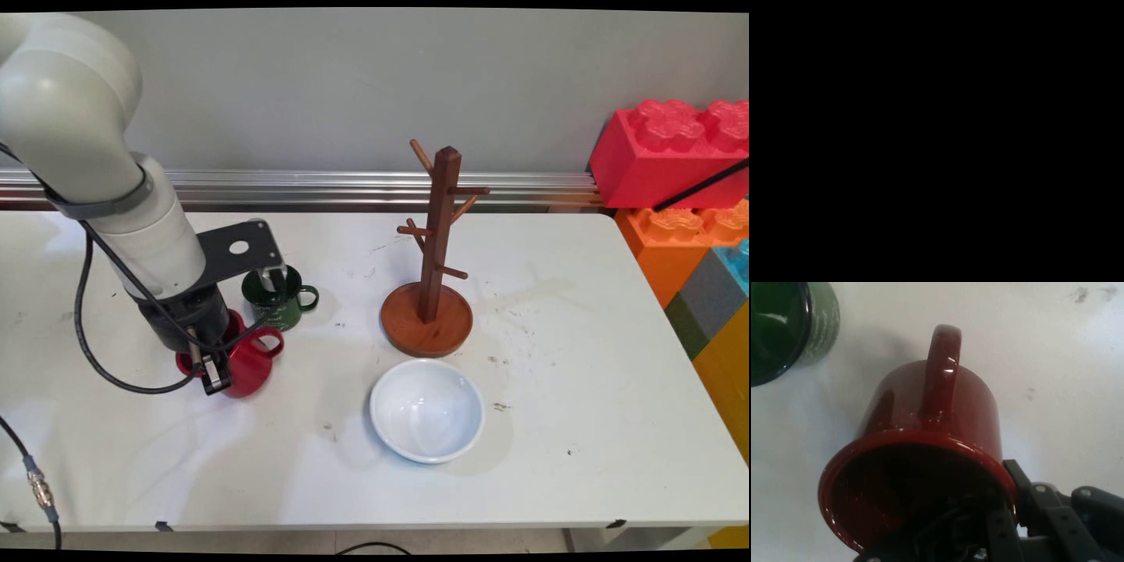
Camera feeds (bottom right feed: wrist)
Q: Find the distance between pixel <870, 497> and the camera.
A: approximately 0.196 metres
Q: Find the depth of pixel <1109, 456>.
A: approximately 0.289 metres
Q: Is pixel <910, 431> nearer to the point the photo was taken from than pixel <863, 357>?
A: yes
Q: does pixel <874, 309> sit further than 0.1 metres away from the lens
A: yes
Q: At what distance from the camera does pixel <1113, 435> appear?
A: approximately 0.285 metres
Q: Check whether the distance from the camera to pixel <917, 350> is below 0.2 metres.
A: no
